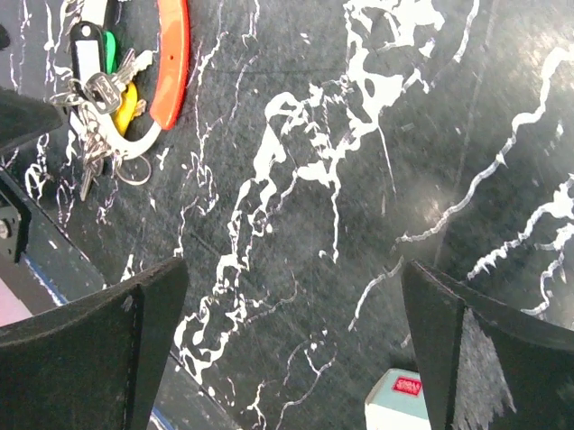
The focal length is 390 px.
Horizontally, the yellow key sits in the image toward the left.
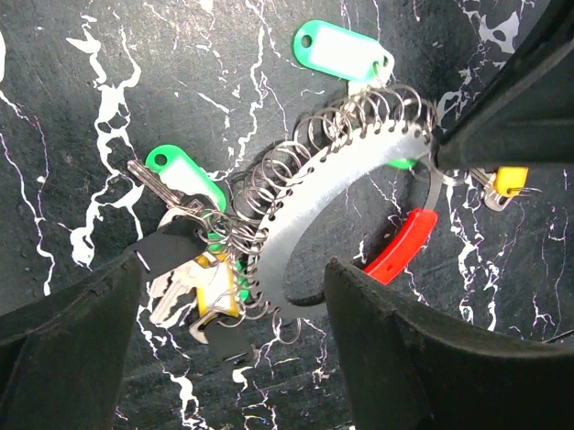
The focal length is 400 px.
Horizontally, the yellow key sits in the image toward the right.
